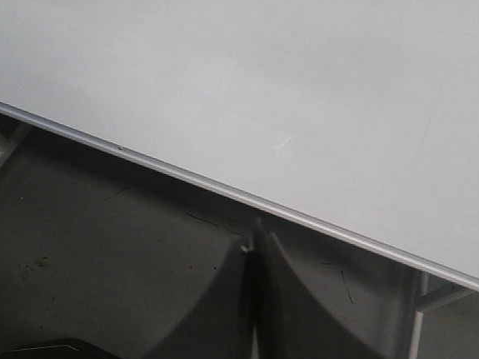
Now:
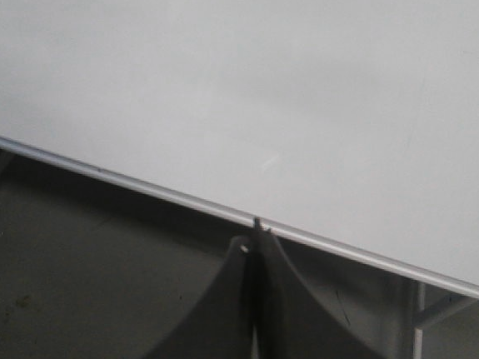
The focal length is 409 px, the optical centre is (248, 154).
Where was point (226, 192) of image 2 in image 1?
[238, 175]
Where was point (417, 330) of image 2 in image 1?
[418, 313]
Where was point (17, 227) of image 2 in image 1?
[35, 192]
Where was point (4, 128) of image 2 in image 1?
[27, 101]
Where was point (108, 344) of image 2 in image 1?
[119, 308]
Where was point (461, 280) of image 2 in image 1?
[463, 273]
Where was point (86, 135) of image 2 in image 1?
[105, 112]
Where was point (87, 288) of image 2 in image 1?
[101, 254]
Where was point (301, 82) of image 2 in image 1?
[318, 72]
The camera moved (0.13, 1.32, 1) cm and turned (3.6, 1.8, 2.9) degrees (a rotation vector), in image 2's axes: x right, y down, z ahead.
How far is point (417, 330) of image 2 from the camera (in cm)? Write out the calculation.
In image 1: (418, 313)
Lens distortion: small
With the camera's turn undone = (418, 313) rotated by (-3.6, -1.8, -2.9) degrees = (416, 332)
Disparity in y = 332 - 330 = 2 px, too small to triangulate
Depth by eye: about 104.2 cm
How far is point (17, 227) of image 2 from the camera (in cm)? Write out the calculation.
In image 1: (35, 192)
Lens distortion: small
With the camera's turn undone = (35, 192) rotated by (-3.6, -1.8, -2.9) degrees = (19, 230)
Disparity in y = 230 - 227 = 3 px, too small to triangulate
Depth by eye: about 123.5 cm
